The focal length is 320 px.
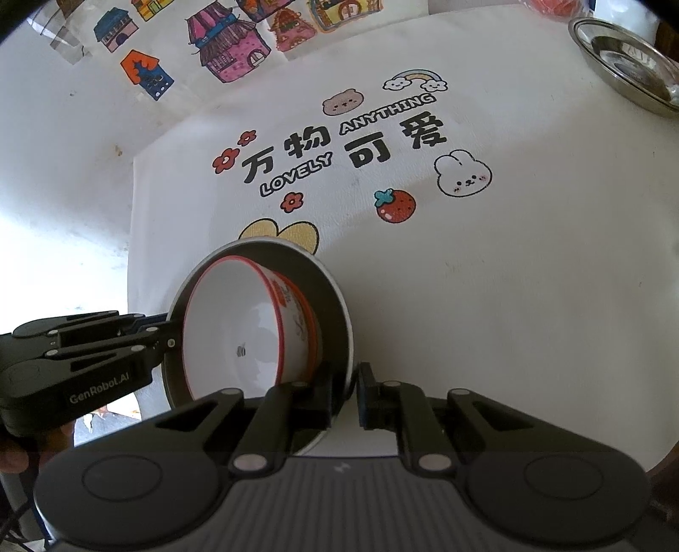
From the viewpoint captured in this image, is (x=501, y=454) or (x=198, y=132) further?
(x=198, y=132)

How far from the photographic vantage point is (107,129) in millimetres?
290

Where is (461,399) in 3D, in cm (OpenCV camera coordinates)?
(3.4, 3.0, 8.3)

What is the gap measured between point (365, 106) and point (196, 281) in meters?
0.203

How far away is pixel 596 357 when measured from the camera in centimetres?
13.9

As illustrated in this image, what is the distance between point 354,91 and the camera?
251 mm

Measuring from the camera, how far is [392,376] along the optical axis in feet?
0.583

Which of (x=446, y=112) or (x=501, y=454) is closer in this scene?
(x=501, y=454)

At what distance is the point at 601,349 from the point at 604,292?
3.6 cm

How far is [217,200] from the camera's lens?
0.263 metres

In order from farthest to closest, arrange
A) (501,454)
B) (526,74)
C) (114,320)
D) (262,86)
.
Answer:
(262,86) → (526,74) → (114,320) → (501,454)

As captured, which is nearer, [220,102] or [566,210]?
[566,210]

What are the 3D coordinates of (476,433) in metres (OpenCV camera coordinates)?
(0.031, 0.032, 0.064)

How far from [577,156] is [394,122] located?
15.1 cm

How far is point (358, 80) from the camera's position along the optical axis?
10.01 inches

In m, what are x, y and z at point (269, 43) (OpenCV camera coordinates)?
(-0.086, -0.293, 0.271)

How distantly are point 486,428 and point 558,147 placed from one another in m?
0.222

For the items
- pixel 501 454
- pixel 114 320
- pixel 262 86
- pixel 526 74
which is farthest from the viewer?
pixel 262 86

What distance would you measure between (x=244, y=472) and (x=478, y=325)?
153 millimetres

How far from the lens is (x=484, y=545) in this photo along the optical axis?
32mm

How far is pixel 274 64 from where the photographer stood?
30.0 centimetres

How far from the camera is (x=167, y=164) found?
312 millimetres

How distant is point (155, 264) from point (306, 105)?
0.215 metres
